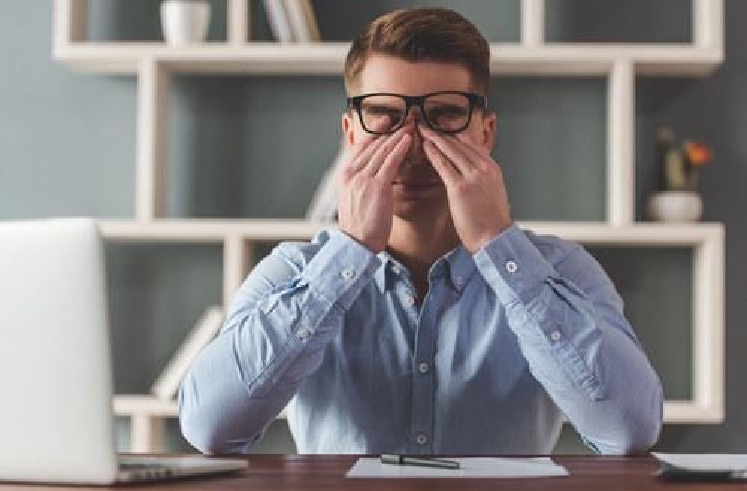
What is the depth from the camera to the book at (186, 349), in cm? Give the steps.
Edge pixels: (220, 306), (158, 398)
Actual span across the view ~ 29.0 cm
Span in pixels = sqrt((220 - 158)**2 + (398 - 306)**2) = 111 px
Focal length ~ 1090 px
Depth = focal length * actual span / span in pixels = 1090 * 29.0 / 111 = 284.8 cm
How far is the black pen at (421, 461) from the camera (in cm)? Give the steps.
Edge pixels: (380, 458), (460, 464)
Actual span across the view ~ 8.8 cm
Span in pixels = sqrt((460 - 380)**2 + (464 - 458)**2) = 80 px
Depth = focal length * actual span / span in pixels = 1090 * 8.8 / 80 = 119.9 cm
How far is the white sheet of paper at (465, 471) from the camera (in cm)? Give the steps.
Edge pixels: (347, 471), (564, 468)
Actual span across the view ~ 23.0 cm
Span in pixels = sqrt((564 - 347)**2 + (471 - 468)**2) = 217 px
Depth = focal length * actual span / span in pixels = 1090 * 23.0 / 217 = 115.5 cm
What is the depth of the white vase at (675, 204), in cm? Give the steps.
Edge pixels: (647, 206), (703, 206)
Actual span across the view ~ 14.1 cm
Span in pixels = 703 - 647 = 56 px
Depth = focal length * actual span / span in pixels = 1090 * 14.1 / 56 = 274.4 cm
